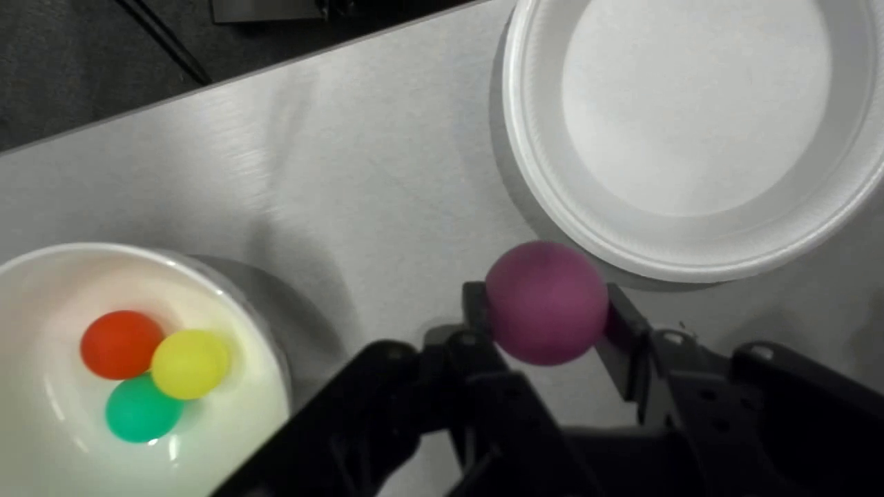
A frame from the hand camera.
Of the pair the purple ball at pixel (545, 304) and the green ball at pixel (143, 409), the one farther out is the green ball.
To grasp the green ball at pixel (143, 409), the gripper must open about 3.9 cm.
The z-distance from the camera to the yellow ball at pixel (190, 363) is 28.9 cm.
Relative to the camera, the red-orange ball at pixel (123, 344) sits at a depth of 28.9 cm.
